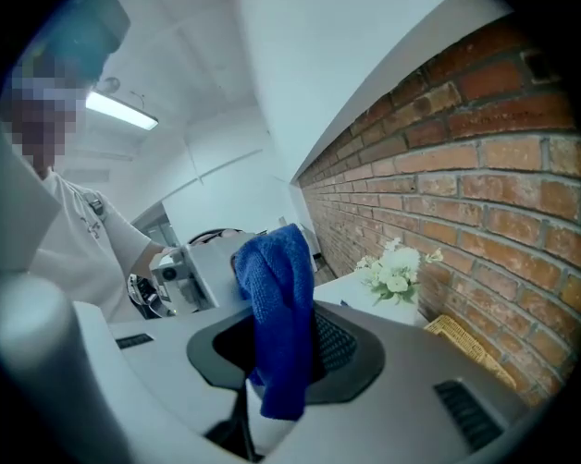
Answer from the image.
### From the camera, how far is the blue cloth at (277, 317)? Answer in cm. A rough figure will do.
8

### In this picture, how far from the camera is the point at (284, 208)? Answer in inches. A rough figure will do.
91

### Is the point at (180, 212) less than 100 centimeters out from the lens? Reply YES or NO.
NO.

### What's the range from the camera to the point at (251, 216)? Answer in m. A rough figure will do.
2.31

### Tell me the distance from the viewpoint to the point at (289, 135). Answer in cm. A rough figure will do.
85

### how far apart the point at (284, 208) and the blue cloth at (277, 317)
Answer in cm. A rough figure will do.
227

